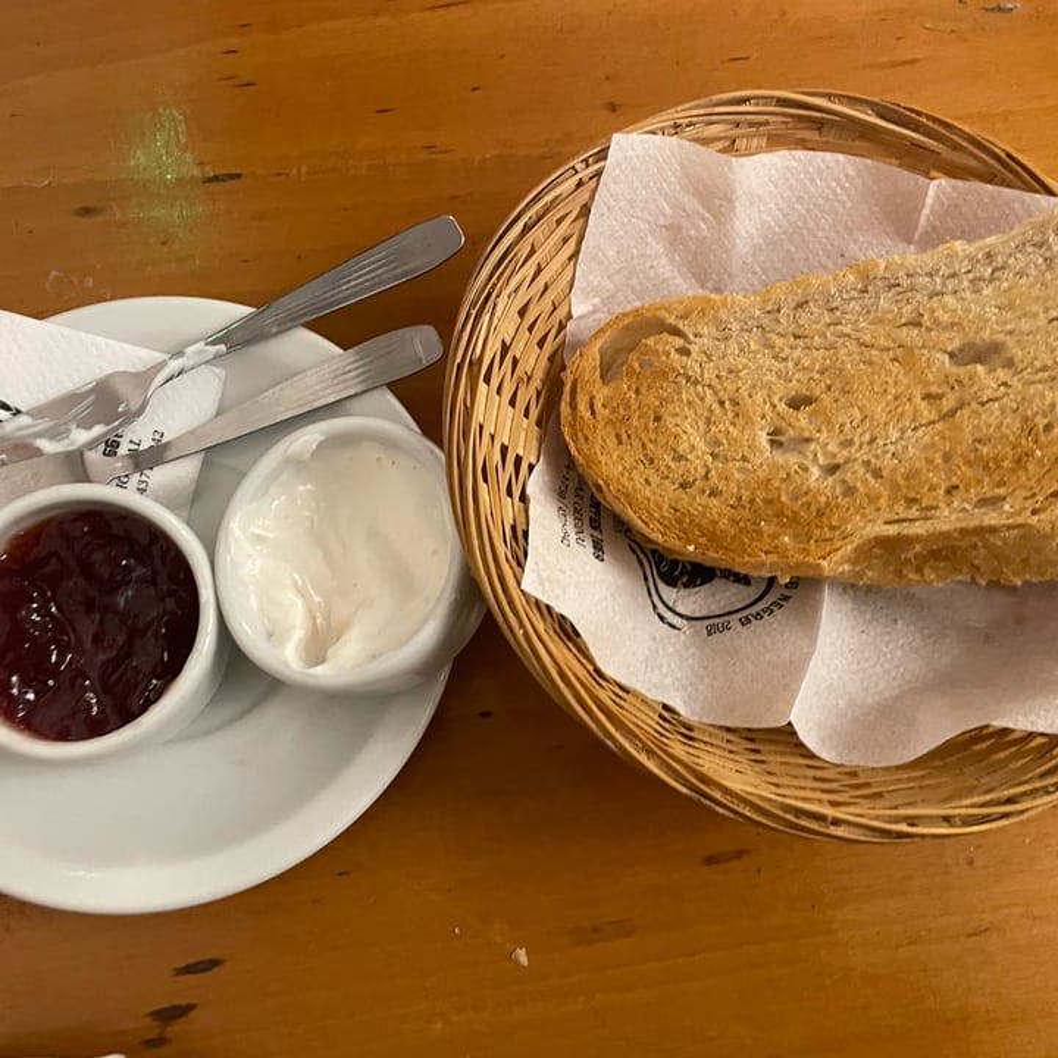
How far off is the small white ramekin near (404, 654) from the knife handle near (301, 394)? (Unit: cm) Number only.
8.3
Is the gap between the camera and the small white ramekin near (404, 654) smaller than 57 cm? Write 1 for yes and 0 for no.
1
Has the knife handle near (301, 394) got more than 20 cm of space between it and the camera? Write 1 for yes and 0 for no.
1
